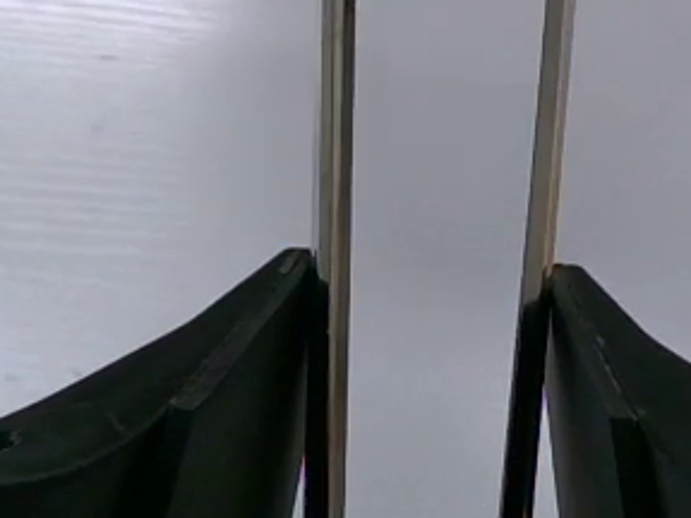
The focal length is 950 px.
The surface at (x=473, y=296) is farther from the camera than the surface at (x=109, y=509) by 32.0 cm.
The surface at (x=389, y=317) appears at a camera distance of 39.1 cm.
Measured from the camera, the surface at (x=430, y=456) is 40.9 cm away.
The camera sees the surface at (x=164, y=8) at a depth of 35.2 cm.
The distance from the camera to the surface at (x=646, y=322) exceeds that to the surface at (x=82, y=416) by 31.3 cm.
The real-world distance between the surface at (x=164, y=8) and the surface at (x=82, y=416) is approximately 28.7 cm.
